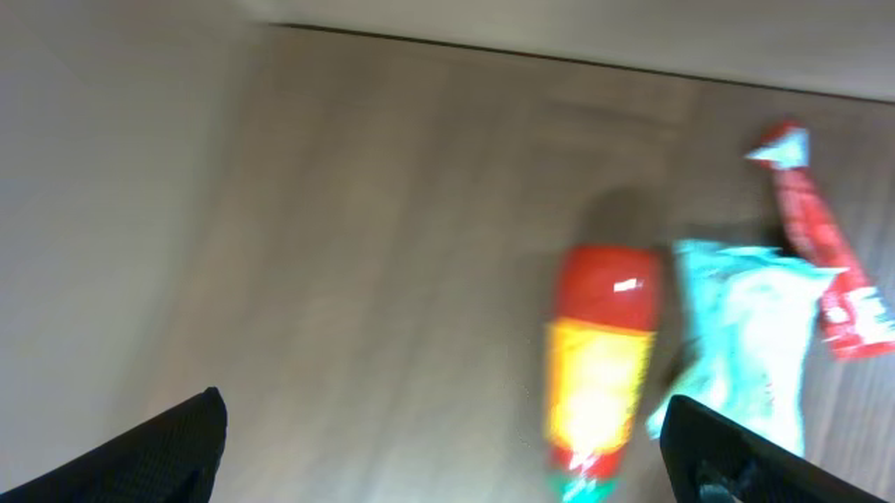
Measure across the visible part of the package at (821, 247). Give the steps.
Physical size ~ 15.4 cm
Endpoints: (769, 134), (872, 356)
Size in pixels = sqrt((872 - 769)**2 + (356 - 134)**2) = 245 px
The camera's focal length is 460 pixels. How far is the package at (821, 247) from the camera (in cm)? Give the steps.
Depth = focal length * physical size / size in pixels = 460 * 15.4 / 245 = 28.9 cm
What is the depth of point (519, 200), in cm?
35.5
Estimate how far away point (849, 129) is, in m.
0.302
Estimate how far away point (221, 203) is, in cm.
43.3
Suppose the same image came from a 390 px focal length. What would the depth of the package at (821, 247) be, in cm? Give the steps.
Depth = focal length * physical size / size in pixels = 390 * 15.4 / 245 = 24.5 cm
